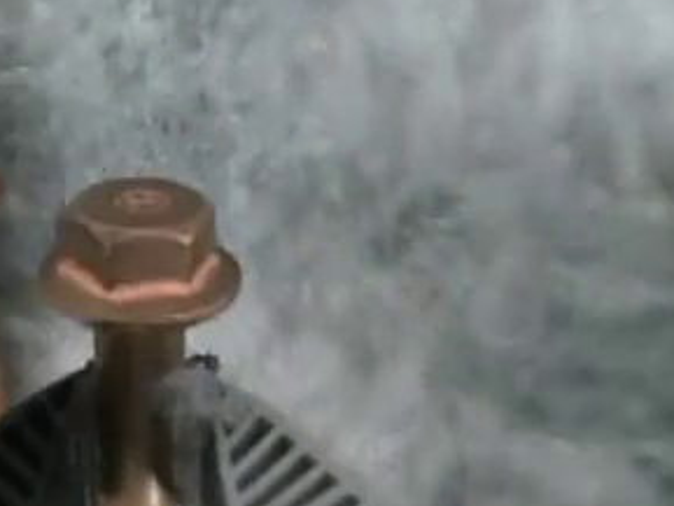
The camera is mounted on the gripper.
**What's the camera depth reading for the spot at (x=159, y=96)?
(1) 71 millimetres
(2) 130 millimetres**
2

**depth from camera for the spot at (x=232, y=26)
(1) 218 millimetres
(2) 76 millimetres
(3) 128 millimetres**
3

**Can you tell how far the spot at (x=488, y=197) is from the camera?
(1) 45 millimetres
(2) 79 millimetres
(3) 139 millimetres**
3

